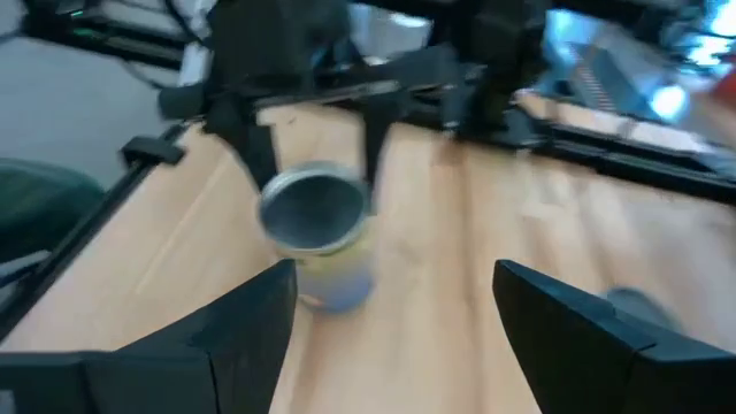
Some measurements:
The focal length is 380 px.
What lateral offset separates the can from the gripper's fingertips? 0.043 m to the left
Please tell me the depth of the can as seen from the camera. about 0.238 m
